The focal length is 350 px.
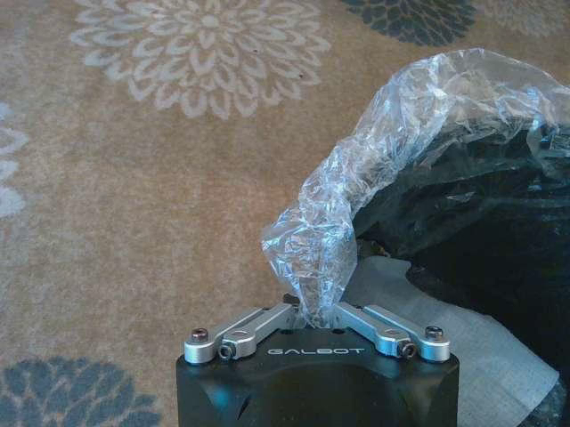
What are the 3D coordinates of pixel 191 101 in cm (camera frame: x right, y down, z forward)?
(-15.2, -18.7, 56.0)

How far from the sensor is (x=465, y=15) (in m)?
0.825

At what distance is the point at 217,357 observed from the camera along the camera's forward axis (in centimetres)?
13.9

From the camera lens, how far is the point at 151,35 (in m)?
0.598

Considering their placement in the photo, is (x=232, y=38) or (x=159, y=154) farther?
(x=232, y=38)

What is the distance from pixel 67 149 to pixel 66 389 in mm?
308

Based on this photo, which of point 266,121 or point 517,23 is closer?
point 266,121

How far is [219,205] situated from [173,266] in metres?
0.106

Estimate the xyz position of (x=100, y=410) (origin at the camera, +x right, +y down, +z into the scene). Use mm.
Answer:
(-201, 208, 376)

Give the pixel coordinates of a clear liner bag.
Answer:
(419, 116)

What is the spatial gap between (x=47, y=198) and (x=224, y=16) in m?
0.451

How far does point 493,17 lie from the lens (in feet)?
2.781

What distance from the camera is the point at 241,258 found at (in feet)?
1.567

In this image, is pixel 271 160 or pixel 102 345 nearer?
pixel 102 345

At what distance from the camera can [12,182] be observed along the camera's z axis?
451 mm

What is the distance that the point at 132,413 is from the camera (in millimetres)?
382

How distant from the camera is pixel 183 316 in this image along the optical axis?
432 mm

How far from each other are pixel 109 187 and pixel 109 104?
5.58 inches
